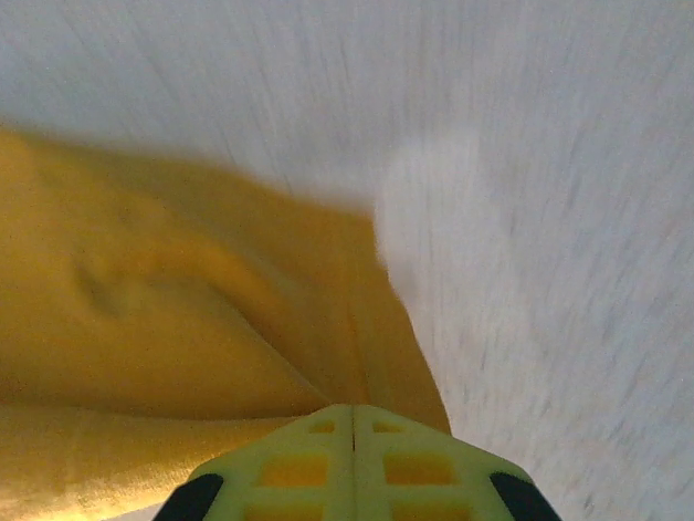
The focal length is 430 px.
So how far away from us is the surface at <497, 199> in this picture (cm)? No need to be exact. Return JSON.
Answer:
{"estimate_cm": 21}
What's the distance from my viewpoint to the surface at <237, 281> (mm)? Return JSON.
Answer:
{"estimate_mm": 204}
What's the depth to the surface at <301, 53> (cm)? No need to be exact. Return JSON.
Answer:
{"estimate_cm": 22}
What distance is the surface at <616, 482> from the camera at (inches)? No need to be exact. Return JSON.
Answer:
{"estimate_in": 8}
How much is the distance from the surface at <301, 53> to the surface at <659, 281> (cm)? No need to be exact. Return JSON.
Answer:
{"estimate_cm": 21}
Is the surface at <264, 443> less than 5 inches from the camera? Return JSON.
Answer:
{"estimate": true}
